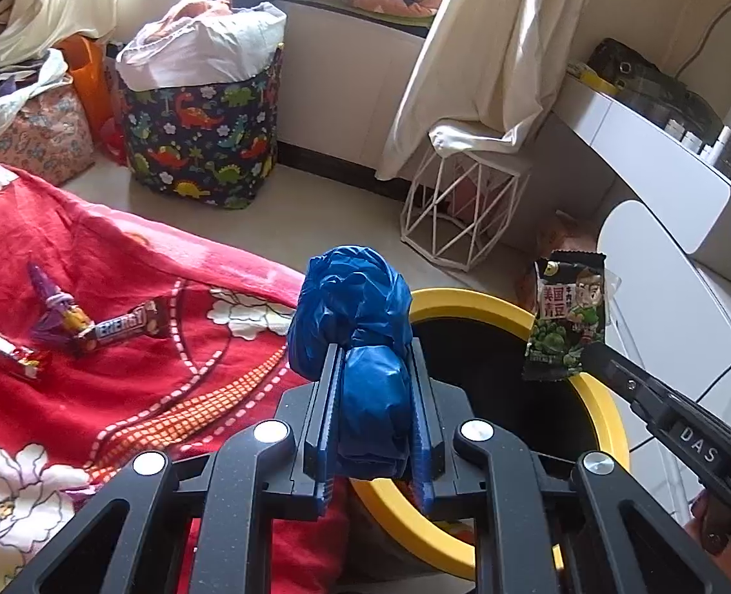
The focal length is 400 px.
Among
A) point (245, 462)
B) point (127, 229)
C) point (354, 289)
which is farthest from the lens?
point (127, 229)

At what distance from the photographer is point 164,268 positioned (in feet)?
0.975

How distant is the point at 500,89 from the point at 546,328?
1.110m

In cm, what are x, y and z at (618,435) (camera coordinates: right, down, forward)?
(23.3, 13.5, 30.0)

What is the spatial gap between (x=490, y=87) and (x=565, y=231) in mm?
514

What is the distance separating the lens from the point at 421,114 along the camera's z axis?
1144 mm

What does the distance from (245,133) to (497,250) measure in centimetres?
101.6

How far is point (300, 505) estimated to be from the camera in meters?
0.065

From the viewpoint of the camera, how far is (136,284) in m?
0.282

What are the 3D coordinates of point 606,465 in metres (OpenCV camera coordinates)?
(0.048, 0.035, 0.064)

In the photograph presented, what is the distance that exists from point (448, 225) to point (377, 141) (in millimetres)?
417

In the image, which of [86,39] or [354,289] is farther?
[86,39]

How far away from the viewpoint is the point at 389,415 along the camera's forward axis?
0.095 m

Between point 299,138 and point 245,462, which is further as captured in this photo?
point 299,138

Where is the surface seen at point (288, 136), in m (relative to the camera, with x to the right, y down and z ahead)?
(-0.297, -0.607, 1.403)

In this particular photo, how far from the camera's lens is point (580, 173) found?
1.283 meters

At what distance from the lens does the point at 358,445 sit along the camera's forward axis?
0.099 metres

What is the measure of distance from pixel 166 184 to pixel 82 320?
103.8 centimetres

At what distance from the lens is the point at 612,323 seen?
2.145 ft

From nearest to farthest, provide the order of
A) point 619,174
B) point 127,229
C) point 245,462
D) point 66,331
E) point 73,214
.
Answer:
point 245,462 → point 66,331 → point 73,214 → point 127,229 → point 619,174

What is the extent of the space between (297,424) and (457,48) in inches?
48.94

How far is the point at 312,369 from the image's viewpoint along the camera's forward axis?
0.116m
